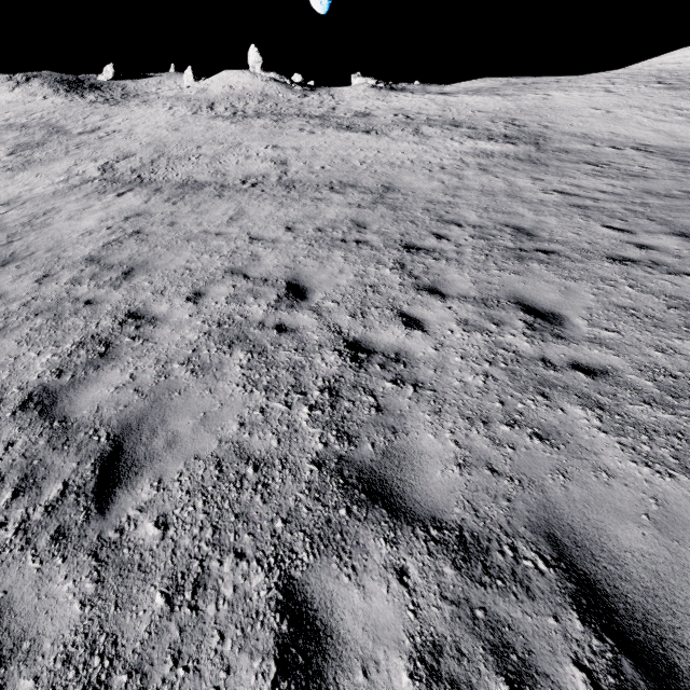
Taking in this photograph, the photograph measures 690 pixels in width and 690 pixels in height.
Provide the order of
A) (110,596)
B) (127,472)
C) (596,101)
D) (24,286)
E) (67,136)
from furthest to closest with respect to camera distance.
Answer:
1. (67,136)
2. (596,101)
3. (24,286)
4. (127,472)
5. (110,596)

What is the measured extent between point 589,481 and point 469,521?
115cm

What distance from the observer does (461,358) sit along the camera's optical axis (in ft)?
14.8

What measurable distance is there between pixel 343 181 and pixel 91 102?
49787 millimetres

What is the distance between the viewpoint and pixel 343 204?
1143 cm

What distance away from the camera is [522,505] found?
9.12 ft

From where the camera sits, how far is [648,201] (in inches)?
392

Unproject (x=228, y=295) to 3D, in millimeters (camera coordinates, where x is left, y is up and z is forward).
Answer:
(2197, 921, 6480)

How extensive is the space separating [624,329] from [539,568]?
396cm

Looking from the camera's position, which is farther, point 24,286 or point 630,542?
point 24,286

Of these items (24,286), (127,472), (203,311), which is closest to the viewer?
(127,472)

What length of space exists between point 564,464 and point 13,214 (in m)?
19.0

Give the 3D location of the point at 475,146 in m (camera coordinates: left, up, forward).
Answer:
(-6.83, 10.37, 17.98)

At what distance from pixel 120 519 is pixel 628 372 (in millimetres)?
5490

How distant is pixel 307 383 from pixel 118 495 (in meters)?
2.13

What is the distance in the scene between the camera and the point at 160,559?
256cm

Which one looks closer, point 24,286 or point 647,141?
point 24,286

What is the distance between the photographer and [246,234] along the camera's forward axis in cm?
957

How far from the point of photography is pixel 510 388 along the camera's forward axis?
397cm

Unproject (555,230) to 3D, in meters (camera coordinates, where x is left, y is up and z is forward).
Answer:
(-5.12, 2.79, 8.38)

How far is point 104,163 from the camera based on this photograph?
2042 cm

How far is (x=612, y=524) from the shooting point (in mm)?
2611

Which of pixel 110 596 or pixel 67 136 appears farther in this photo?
pixel 67 136
